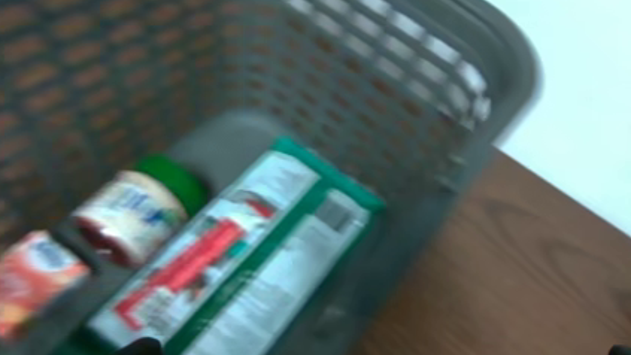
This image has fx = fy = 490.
Prompt: Roughly how long would you say the round jar is? Round it.
Response: Roughly 10 cm

Prompt: Tell me the width of the round jar in the real world. Round it.
Response: Roughly 6 cm

Prompt: i need the depth for the round jar
Round it.
Response: Roughly 40 cm

